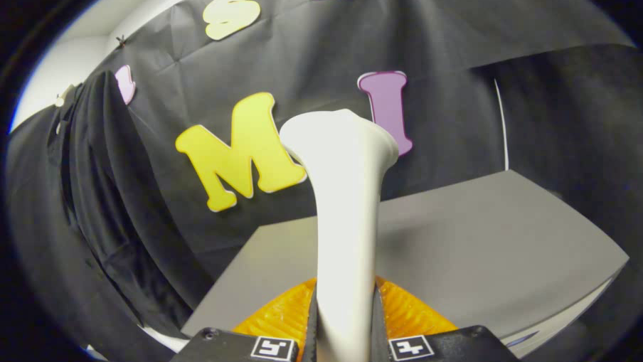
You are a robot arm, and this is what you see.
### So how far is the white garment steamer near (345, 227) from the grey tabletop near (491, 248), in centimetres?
17.1cm

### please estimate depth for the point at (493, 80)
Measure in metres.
0.439m

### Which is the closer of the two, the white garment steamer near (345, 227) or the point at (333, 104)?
The white garment steamer near (345, 227)

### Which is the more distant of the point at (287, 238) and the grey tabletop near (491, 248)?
The point at (287, 238)

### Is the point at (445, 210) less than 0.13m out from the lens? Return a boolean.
False

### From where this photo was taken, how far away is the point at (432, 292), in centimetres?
15.9cm

